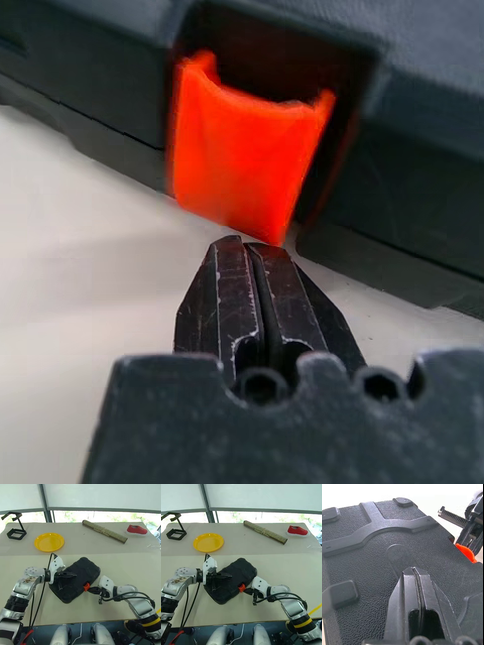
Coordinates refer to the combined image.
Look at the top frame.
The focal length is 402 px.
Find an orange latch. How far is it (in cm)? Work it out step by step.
Position in the image: (243, 151)
Edges: (171, 124), (308, 169)
Span in the image = √((308 − 171)² + (169 − 124)²) = 144 px
Actual span ≈ 2.9 cm
Depth = focal length × actual span / span in the image = 402 × 2.9 / 144 = 8.1 cm
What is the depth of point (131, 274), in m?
0.10
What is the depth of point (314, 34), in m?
0.06
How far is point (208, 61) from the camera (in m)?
0.07
